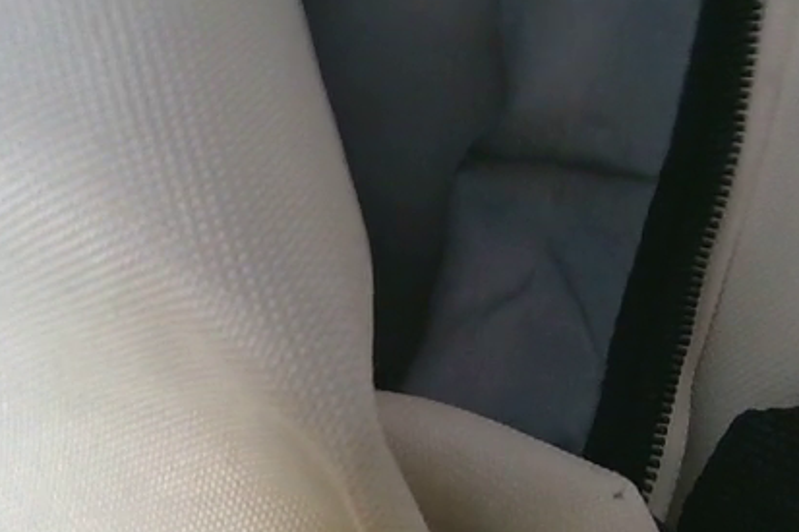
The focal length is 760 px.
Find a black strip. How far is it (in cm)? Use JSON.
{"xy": [656, 320], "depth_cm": 11.4}
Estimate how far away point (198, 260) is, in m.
0.073
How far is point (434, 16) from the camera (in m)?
0.119
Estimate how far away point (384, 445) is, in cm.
7.9
